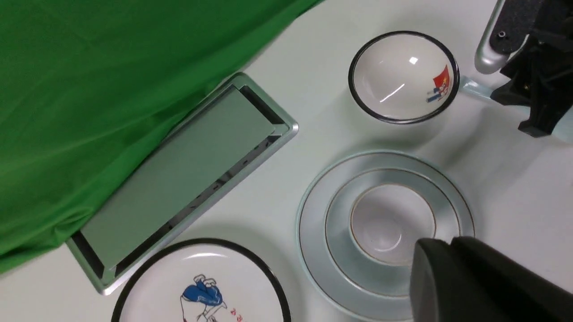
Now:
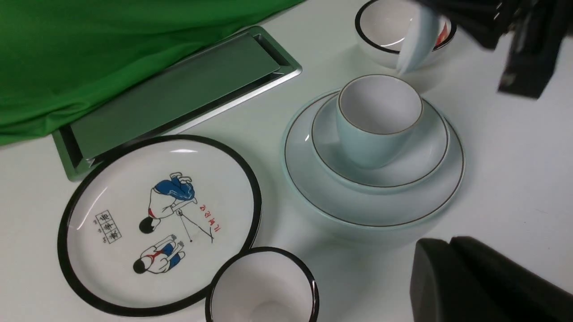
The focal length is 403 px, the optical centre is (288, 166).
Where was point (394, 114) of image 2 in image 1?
[405, 215]
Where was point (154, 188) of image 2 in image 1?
[182, 296]
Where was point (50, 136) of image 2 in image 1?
[63, 244]
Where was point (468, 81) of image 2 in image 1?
[470, 121]
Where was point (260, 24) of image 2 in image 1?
[244, 69]
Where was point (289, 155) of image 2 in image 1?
[305, 247]
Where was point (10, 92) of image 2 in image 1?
[12, 218]
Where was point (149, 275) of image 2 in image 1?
out of view
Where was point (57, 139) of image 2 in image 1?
[72, 246]
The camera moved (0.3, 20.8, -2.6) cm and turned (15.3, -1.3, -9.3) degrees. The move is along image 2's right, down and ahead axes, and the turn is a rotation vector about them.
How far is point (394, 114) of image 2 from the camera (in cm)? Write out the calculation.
In image 1: (405, 215)
Lens distortion: small
Corrected for the turn = (405, 215) rotated by (-15.3, 1.3, 9.3) degrees = (405, 352)
Parallax in y = 352 - 114 = 238 px
Pixels from centre = 352 - 166 = 186 px
Depth = (focal length * move down - pixels from centre * move ahead) / parallax = (403 * 20.8 - 186 * (-2.6)) / 238 = (8382.4 - (-483.6)) / 238 = 8866 / 238 = 37.3 cm
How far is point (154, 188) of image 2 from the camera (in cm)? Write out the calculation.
In image 1: (182, 296)
Lens distortion: small
Corrected for the turn = (182, 296) rotated by (-15.3, 1.3, 9.3) degrees = (147, 406)
Parallax in y = 406 - 188 = 218 px
Pixels from centre = 406 - 166 = 240 px
Depth = (focal length * move down - pixels from centre * move ahead) / parallax = (403 * 20.8 - 240 * (-2.6)) / 218 = (8382.4 - (-624)) / 218 = 9006.4 / 218 = 41.3 cm
